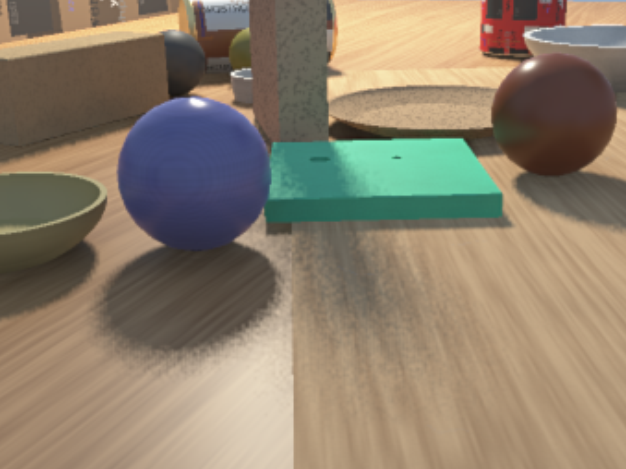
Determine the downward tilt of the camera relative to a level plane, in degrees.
19
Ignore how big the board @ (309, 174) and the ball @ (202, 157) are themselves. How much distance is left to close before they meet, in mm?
11
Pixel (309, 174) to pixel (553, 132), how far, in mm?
108
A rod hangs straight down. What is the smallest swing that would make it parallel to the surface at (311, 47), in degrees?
0
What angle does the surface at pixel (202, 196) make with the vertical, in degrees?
1
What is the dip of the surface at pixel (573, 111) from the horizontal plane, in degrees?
75
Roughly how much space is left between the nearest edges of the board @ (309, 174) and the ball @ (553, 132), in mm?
12
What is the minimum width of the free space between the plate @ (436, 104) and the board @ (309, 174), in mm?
13
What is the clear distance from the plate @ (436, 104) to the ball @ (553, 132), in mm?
28
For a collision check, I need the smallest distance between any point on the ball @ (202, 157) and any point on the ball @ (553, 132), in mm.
123
